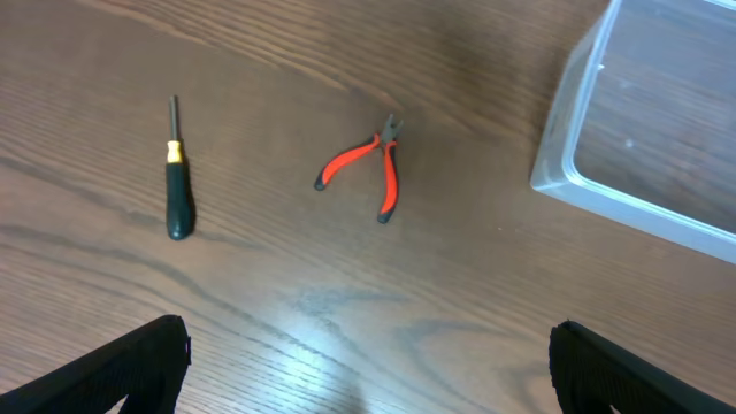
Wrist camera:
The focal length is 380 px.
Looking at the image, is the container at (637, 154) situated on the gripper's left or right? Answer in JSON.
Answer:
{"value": "right"}
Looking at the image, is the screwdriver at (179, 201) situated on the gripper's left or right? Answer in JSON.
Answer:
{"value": "left"}
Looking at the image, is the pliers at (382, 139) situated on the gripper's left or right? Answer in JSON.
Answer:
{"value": "right"}
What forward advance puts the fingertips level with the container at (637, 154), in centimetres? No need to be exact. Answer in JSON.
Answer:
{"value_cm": 30}
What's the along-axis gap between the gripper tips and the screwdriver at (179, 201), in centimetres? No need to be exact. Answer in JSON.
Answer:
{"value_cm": 26}
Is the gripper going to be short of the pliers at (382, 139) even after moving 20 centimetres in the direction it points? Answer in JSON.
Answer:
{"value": true}
